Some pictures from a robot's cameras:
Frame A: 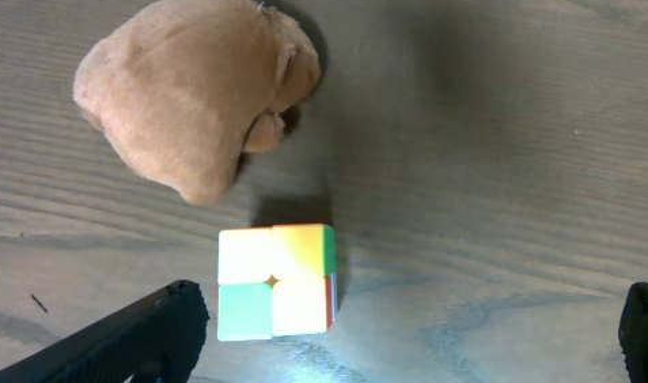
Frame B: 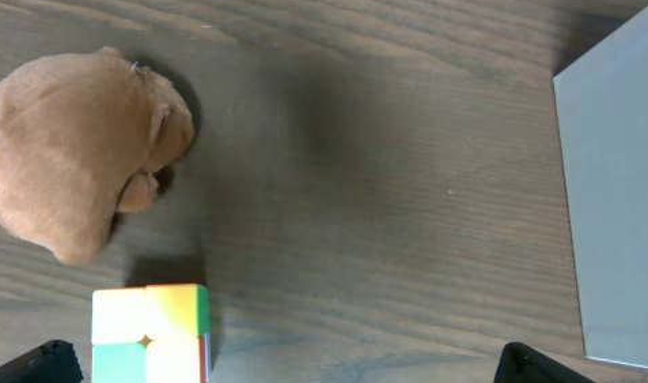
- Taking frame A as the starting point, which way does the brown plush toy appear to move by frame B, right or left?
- Left.
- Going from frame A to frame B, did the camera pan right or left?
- Right.
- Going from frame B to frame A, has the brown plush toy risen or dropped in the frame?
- Risen.
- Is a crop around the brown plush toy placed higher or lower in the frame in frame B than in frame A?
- Lower.
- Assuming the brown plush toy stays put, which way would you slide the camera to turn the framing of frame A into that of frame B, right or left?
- Right.
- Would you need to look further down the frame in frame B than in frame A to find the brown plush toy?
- Yes.
